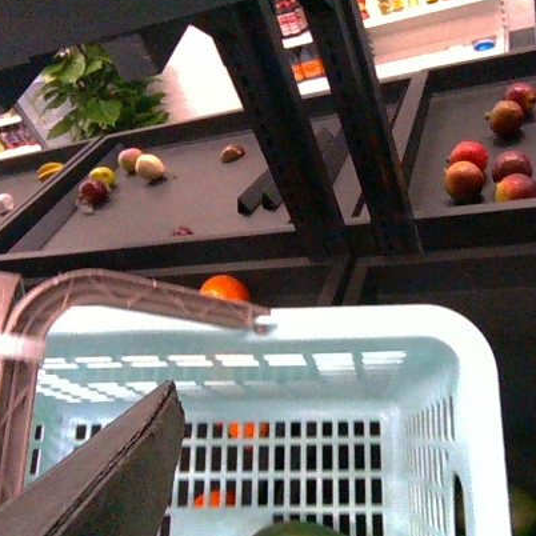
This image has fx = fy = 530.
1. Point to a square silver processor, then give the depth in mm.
no square silver processor in view
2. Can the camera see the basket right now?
yes
